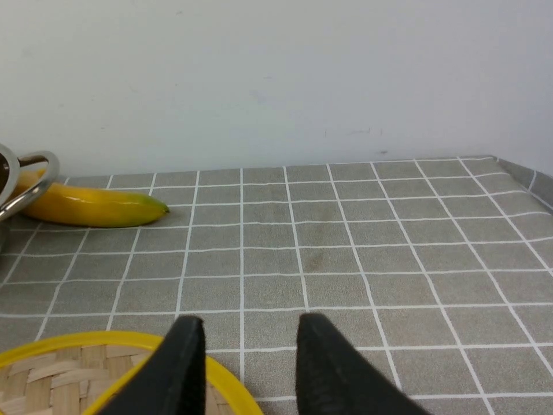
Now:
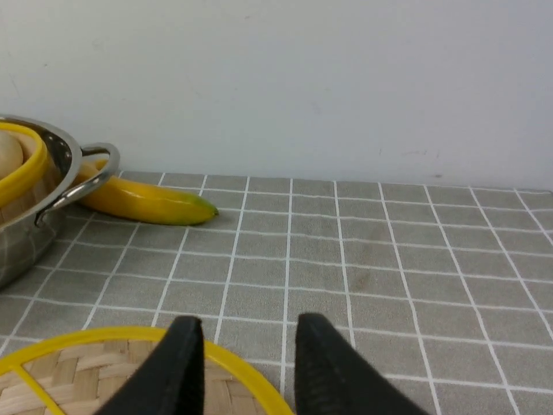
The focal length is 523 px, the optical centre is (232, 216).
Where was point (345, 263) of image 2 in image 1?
[299, 245]
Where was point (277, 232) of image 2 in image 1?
[230, 223]
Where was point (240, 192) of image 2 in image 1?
[191, 187]
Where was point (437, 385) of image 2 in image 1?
[393, 353]
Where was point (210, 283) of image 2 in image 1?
[164, 280]
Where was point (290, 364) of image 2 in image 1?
[249, 350]
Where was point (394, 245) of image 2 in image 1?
[345, 222]
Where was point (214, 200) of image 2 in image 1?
[164, 198]
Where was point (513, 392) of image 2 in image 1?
[467, 351]
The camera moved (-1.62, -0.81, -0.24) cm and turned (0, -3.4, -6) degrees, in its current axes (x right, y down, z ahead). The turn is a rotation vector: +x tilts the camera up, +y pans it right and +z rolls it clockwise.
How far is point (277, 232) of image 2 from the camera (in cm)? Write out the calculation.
Match in image 1: (230, 223)
Lens distortion: small
With the camera's turn undone = (230, 223) rotated by (0, 3.4, 6) degrees = (260, 224)
Shift in x = 260 - 277 = -17 px
Pixels from centre = 260 - 232 = 28 px
Depth = (focal length · move right - pixels from centre · move ahead) / shift = (523 · (-1.62) - 28 · (-0.24)) / (-17) = (-847.26 - (-6.72)) / (-17) = -840.54 / (-17) = 49.4 cm
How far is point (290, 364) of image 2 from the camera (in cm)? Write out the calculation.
Match in image 1: (249, 350)
Lens distortion: small
With the camera's turn undone = (249, 350) rotated by (0, 3.4, 6) degrees = (266, 353)
Shift in x = 266 - 290 = -24 px
Pixels from centre = 266 - 232 = 34 px
Depth = (focal length · move right - pixels from centre · move ahead) / shift = (523 · (-1.62) - 34 · (-0.24)) / (-24) = (-847.26 - (-8.16)) / (-24) = -839.1 / (-24) = 35.0 cm
